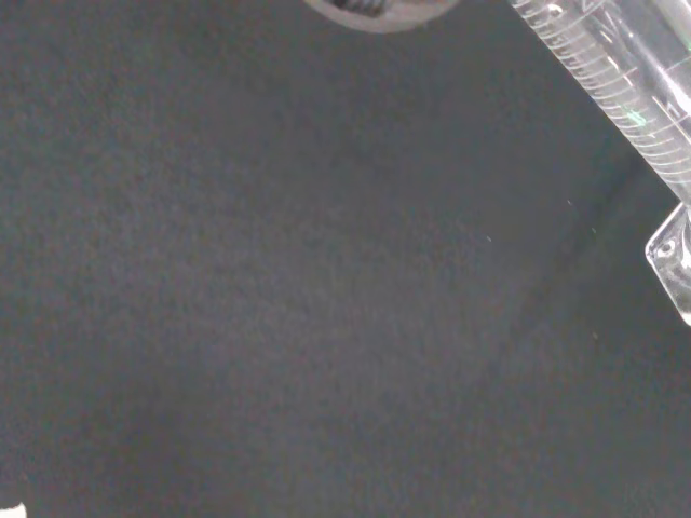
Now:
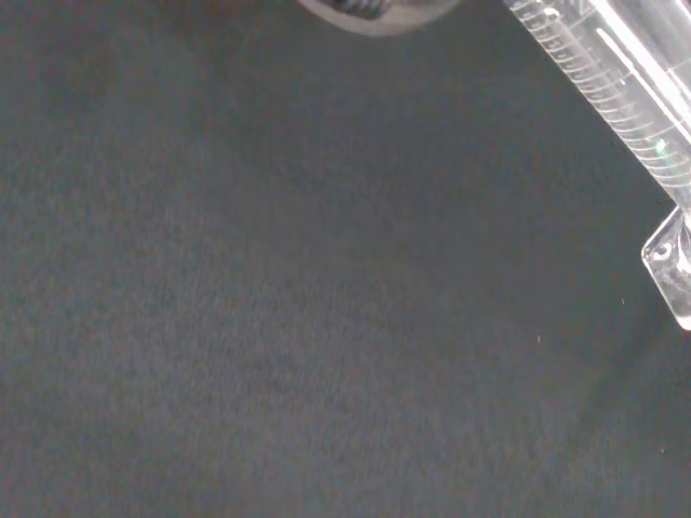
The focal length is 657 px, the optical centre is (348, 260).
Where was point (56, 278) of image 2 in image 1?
[0, 187]
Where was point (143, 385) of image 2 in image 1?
[101, 293]
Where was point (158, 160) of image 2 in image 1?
[100, 58]
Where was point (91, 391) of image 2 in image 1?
[47, 299]
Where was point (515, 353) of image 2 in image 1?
[466, 253]
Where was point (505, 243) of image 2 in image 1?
[462, 147]
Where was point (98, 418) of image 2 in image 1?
[57, 325]
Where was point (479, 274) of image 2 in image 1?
[436, 179]
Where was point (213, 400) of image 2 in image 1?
[174, 305]
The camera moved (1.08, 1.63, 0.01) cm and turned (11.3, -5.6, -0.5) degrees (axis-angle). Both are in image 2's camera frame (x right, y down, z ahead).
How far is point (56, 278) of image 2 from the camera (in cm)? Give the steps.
Same point in image 1: (0, 187)
Lens distortion: small
Without the rotation = (0, 187) rotated by (-11.3, 5.6, 0.5) degrees = (79, 315)
Shift in y = 315 - 278 = 37 px
Pixels from centre = 315 - 260 = 55 px
Depth = (focal length * move down - pixels from centre * move ahead) / shift = (657 * 1.63 - 55 * 0.01) / 37 = (1070.91 - 0.55) / 37 = 1070.36 / 37 = 28.9 cm
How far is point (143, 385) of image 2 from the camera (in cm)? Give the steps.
Same point in image 1: (101, 293)
Lens distortion: small
Without the rotation = (101, 293) rotated by (-11.3, 5.6, 0.5) degrees = (165, 421)
Shift in y = 421 - 385 = 36 px
Pixels from centre = 421 - 260 = 161 px
Depth = (focal length * move down - pixels from centre * move ahead) / shift = (657 * 1.63 - 161 * 0.01) / 36 = (1070.91 - 1.61) / 36 = 1069.3 / 36 = 29.7 cm
